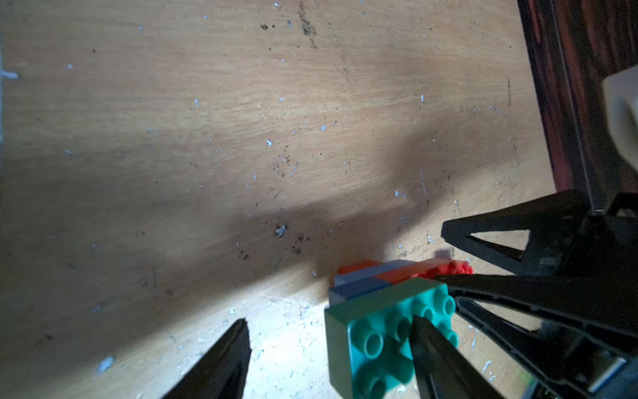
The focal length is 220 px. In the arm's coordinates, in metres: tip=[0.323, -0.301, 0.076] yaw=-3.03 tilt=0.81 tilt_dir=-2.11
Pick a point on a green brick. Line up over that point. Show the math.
Green brick: pixel (369, 323)
Where the gripper would land: (326, 328)
Offset right in the image ≈ 0.006 m
Offset up in the image ≈ 0.006 m
Image right, in the arm's axes = (cos(yaw), sin(yaw)) = (cos(-3.03), sin(-3.03)) = (-0.994, -0.111)
Image up, in the arm's axes = (-sin(yaw), cos(yaw)) = (0.111, -0.994)
Move = offset right × image right + offset up × image up = 0.006 × (-0.994, -0.111) + 0.006 × (0.111, -0.994) = (-0.005, -0.007) m
Target = tip + move = (0.323, -0.301) + (-0.005, -0.007) = (0.318, -0.308) m
Length of the move = √((-0.005)² + (-0.007)²) = 0.009 m
Lined up before the move (within 0.02 m)? 0.009 < 0.02, so yes
